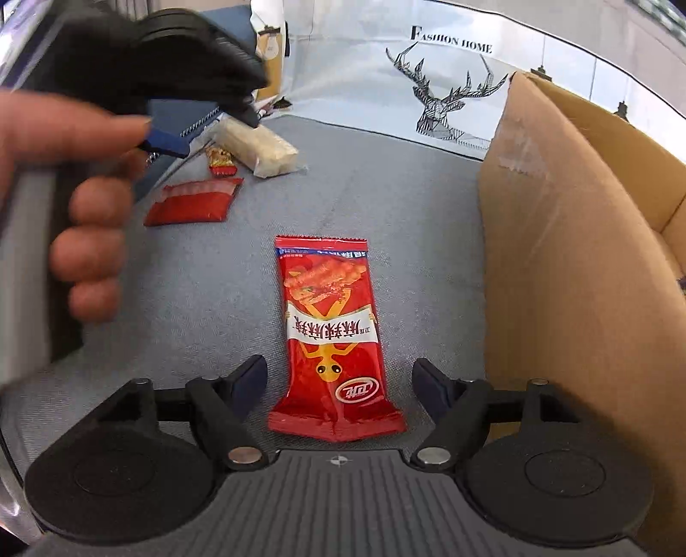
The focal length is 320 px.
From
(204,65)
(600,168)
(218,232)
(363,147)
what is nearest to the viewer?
(600,168)

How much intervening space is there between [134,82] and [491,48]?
48.5 cm

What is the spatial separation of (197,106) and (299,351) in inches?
11.86

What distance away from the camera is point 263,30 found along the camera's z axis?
323 millimetres

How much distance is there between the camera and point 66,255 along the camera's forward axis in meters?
0.086

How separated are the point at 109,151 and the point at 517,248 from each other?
0.211 meters

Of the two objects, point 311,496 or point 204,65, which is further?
point 204,65

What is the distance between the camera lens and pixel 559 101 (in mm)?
212

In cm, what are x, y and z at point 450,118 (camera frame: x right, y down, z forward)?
(15.9, -24.7, 40.1)

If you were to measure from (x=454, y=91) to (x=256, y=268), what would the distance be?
405 mm

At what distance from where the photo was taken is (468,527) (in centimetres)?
3.7

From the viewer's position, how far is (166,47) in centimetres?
10.0

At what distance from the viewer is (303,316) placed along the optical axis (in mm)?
170

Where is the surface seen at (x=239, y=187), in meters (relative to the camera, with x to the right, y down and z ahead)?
(-0.091, -0.091, 0.269)

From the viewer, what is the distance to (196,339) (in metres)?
0.172

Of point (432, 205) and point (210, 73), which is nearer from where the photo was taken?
point (210, 73)

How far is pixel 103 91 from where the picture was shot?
10.5 centimetres

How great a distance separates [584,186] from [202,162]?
33.2cm

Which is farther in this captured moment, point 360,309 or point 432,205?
point 432,205

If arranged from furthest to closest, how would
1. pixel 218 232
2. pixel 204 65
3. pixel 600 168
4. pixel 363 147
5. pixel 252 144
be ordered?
pixel 363 147 → pixel 252 144 → pixel 218 232 → pixel 204 65 → pixel 600 168

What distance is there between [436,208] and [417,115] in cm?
22.9

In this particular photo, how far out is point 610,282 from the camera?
0.252 ft

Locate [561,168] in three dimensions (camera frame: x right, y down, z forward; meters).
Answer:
(0.107, -0.059, 0.121)
